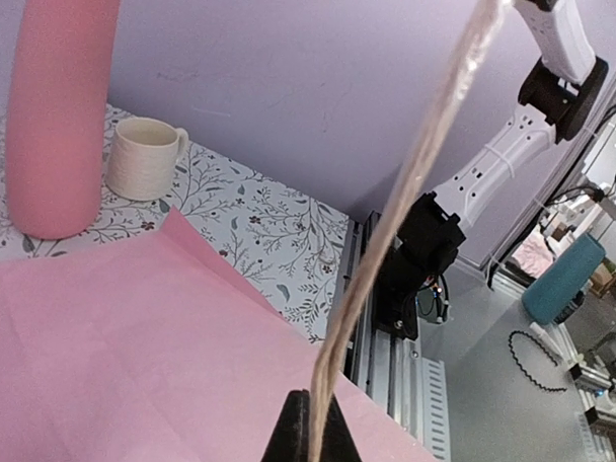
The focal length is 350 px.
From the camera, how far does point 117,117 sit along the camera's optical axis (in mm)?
582

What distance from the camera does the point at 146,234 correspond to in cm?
39.1

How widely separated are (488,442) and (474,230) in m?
0.441

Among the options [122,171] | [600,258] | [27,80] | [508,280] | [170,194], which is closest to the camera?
[27,80]

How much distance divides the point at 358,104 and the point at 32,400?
0.626 m

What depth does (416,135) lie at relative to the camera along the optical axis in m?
0.600

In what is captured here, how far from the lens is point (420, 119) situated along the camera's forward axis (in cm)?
58.5

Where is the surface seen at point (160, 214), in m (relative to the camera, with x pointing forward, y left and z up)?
(0.432, 0.196, 0.022)

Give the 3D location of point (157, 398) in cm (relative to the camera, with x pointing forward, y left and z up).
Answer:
(25.0, 12.7, -14.2)

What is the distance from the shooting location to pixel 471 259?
27.53 inches

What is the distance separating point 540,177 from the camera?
1.895 feet

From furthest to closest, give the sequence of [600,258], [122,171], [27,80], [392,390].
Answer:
[600,258] → [122,171] → [392,390] → [27,80]

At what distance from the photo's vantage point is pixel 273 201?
0.572 metres

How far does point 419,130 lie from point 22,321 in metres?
0.647

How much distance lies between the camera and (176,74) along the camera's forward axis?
2.052 feet

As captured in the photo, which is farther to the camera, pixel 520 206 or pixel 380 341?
pixel 520 206

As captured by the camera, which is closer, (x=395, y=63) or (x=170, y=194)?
(x=170, y=194)

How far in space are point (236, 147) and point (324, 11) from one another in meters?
0.319

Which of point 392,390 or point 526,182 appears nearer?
point 392,390

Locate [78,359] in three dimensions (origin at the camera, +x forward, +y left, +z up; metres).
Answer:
(0.239, 0.198, -0.111)

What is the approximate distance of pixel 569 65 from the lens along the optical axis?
285 millimetres

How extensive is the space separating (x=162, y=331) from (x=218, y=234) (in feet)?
0.573

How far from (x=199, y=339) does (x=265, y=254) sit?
0.563ft
